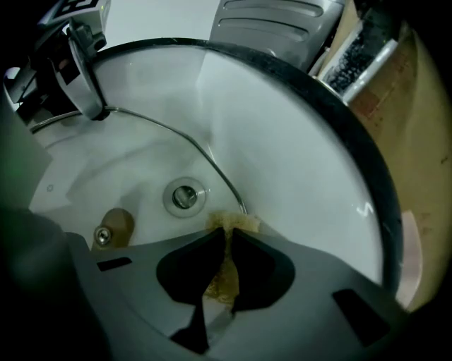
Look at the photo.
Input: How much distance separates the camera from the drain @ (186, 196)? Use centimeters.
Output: 14.7 cm.
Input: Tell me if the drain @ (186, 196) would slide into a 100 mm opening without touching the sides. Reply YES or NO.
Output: YES.
